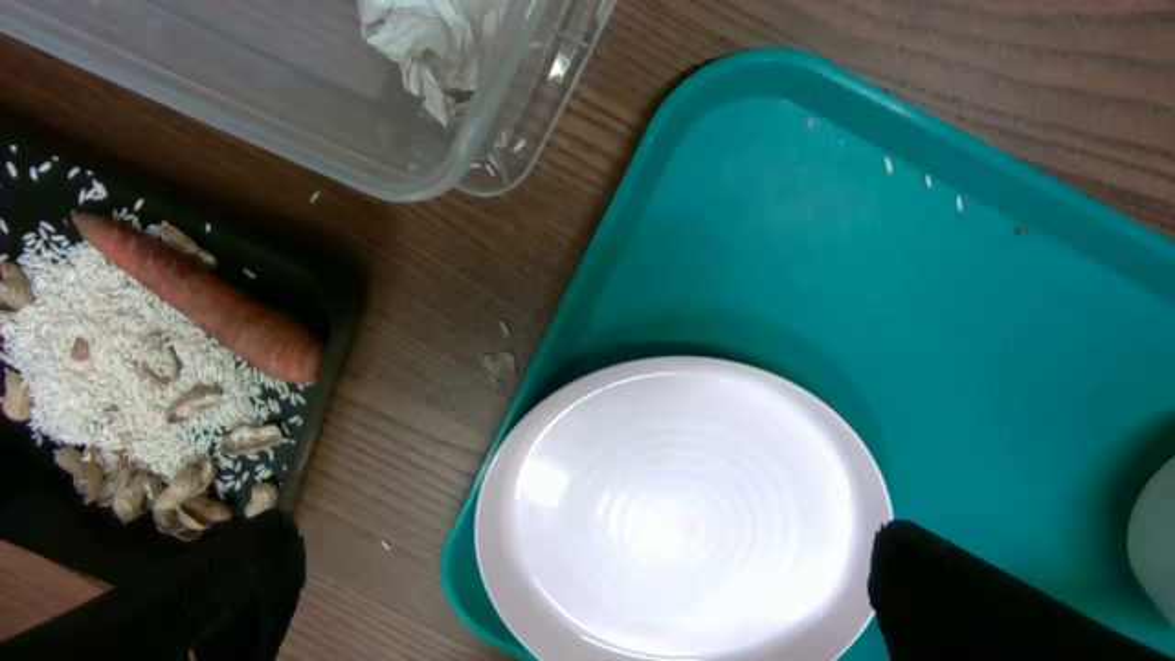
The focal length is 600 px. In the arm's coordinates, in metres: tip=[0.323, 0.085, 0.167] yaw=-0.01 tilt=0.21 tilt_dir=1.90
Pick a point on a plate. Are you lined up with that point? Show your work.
Plate: pixel (683, 505)
Going straight down, the gripper lands at: (615, 307)
Gap right in the image: about 0.035 m
Gap up in the image: about -0.096 m
Image right, in the arm's axes = (cos(yaw), sin(yaw)) = (cos(-0.01), sin(-0.01)) = (1.000, -0.010)
Image up, in the arm's axes = (-sin(yaw), cos(yaw)) = (0.010, 1.000)
Move = gap right * image right + gap up * image up = 0.035 * (1.000, -0.010) + (-0.096) * (0.010, 1.000) = (0.034, -0.096) m
New position = tip + move = (0.323, 0.085) + (0.034, -0.096) = (0.357, -0.011) m
Length of the move = sqrt(0.034^2 + (-0.096)^2) = 0.102 m
Lined up (within 0.02 m)? 0.102 >= 0.02, so no
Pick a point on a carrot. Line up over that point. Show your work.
Carrot: pixel (259, 331)
Going straight down, the gripper lands at: (615, 307)
Gap right in the image: about -0.146 m
Gap up in the image: about -0.007 m
Image right, in the arm's axes = (cos(yaw), sin(yaw)) = (cos(-0.01), sin(-0.01)) = (1.000, -0.010)
Image up, in the arm's axes = (-sin(yaw), cos(yaw)) = (0.010, 1.000)
Move = gap right * image right + gap up * image up = -0.146 * (1.000, -0.010) + (-0.007) * (0.010, 1.000) = (-0.146, -0.006) m
New position = tip + move = (0.323, 0.085) + (-0.146, -0.006) = (0.177, 0.079) m
Length of the move = sqrt((-0.146)^2 + (-0.006)^2) = 0.146 m
Already lined up (within 0.02 m)? 0.146 >= 0.02, so no
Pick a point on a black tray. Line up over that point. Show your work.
Black tray: pixel (67, 531)
Going straight down, the gripper lands at: (615, 307)
Gap right in the image: about -0.276 m
Gap up in the image: about -0.121 m
Image right, in the arm's axes = (cos(yaw), sin(yaw)) = (cos(-0.01), sin(-0.01)) = (1.000, -0.010)
Image up, in the arm's axes = (-sin(yaw), cos(yaw)) = (0.010, 1.000)
Move = gap right * image right + gap up * image up = -0.276 * (1.000, -0.010) + (-0.121) * (0.010, 1.000) = (-0.277, -0.118) m
New position = tip + move = (0.323, 0.085) + (-0.277, -0.118) = (0.046, -0.033) m
Length of the move = sqrt((-0.277)^2 + (-0.118)^2) = 0.301 m
Already lined up (within 0.02 m)? 0.301 >= 0.02, so no
